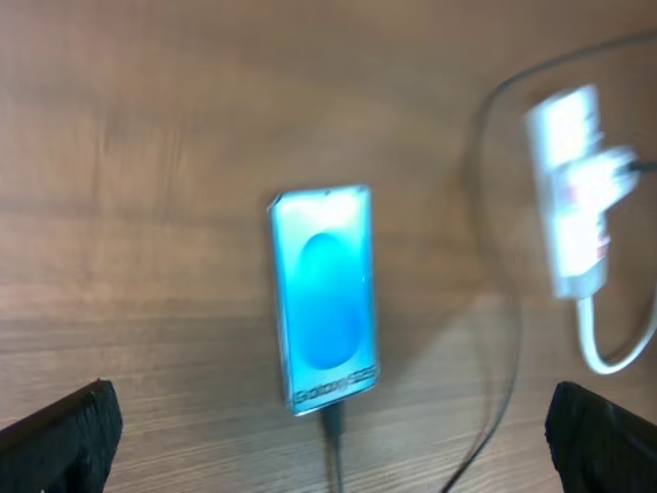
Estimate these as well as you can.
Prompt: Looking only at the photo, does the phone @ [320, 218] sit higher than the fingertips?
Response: Yes.

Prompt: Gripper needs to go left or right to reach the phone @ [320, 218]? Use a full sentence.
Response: The side of the gripper that the phone @ [320, 218] is on is the left.

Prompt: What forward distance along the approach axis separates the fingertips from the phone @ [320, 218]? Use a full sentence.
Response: Projected onto the approach axis, the distance from the fingertips to the phone @ [320, 218] comes to 7.8 inches.

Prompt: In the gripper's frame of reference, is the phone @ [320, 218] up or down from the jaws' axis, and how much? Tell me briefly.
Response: Move 1.5 inches down.

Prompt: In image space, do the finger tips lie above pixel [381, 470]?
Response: Yes.

